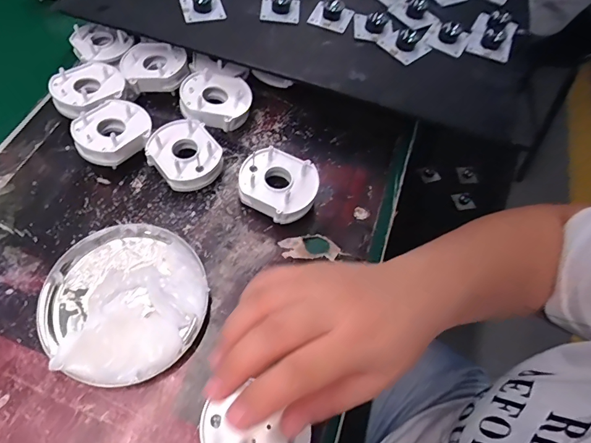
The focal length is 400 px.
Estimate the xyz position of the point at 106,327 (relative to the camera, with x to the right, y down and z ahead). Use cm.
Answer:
(-13.8, 7.6, 27.9)

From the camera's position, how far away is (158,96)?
0.430m

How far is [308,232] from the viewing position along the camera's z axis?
36.8 centimetres

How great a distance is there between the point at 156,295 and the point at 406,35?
356mm

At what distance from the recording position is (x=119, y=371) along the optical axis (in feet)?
0.910

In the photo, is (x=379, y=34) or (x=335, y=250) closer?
(x=335, y=250)

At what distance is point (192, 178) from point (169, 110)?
11.9 cm

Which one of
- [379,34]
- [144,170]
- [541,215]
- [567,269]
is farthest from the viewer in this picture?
[379,34]

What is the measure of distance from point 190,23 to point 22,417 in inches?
15.42

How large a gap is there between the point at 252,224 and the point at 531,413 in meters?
0.240

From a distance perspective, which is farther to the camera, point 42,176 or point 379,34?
point 379,34

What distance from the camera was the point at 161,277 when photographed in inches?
12.80

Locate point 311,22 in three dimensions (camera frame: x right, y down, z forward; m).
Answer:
(0.016, -0.221, 0.447)

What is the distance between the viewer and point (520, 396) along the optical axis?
0.922 ft

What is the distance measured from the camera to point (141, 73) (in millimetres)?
404

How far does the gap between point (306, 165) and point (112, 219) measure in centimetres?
18.4

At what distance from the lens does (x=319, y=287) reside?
0.215 m

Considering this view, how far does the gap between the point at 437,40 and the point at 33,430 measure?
0.515 metres

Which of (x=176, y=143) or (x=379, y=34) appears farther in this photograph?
(x=379, y=34)

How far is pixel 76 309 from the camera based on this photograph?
307 millimetres

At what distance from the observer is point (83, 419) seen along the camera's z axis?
10.68 inches

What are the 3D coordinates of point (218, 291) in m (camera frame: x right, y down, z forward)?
(-0.065, 0.058, 0.330)

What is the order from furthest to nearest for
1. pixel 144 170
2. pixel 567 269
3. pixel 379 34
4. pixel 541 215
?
pixel 379 34 > pixel 144 170 > pixel 541 215 > pixel 567 269
